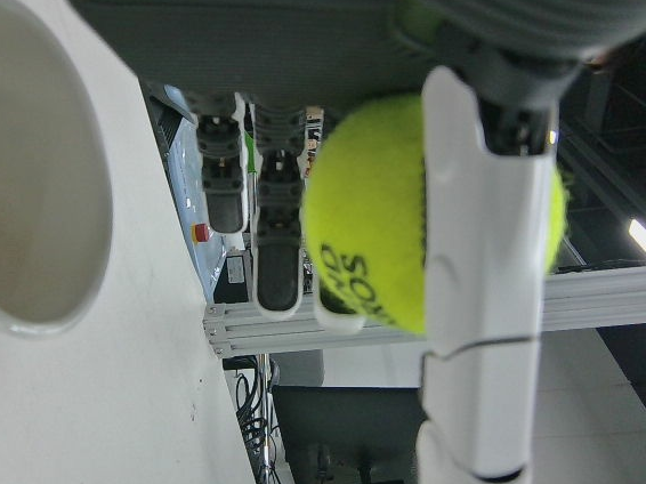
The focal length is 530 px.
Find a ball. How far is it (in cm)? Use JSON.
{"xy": [372, 211], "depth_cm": 9.6}
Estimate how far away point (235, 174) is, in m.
0.186
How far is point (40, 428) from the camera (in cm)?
28.7
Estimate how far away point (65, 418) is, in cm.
31.2
